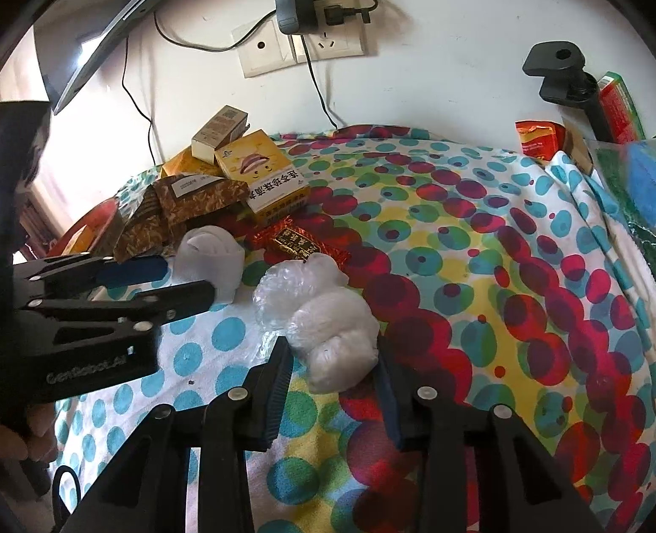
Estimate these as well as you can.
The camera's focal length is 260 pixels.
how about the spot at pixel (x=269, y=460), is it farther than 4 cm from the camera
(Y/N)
Y

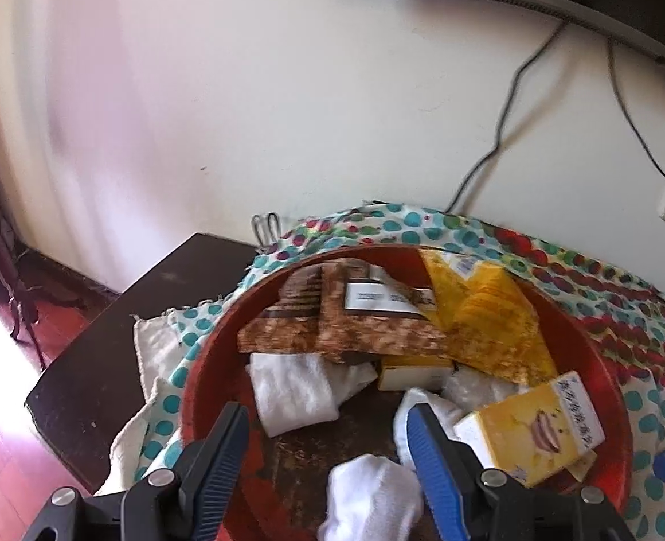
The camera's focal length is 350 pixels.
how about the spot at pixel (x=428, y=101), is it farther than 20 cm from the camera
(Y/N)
Y

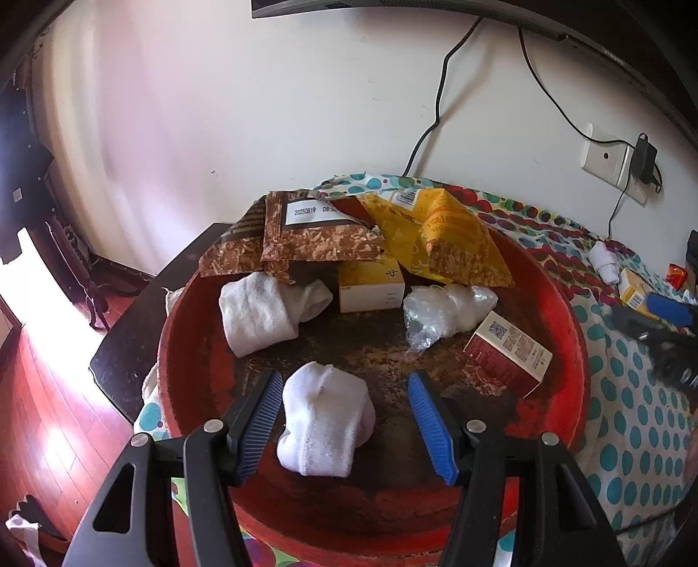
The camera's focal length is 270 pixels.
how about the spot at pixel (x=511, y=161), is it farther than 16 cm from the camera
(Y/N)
Y

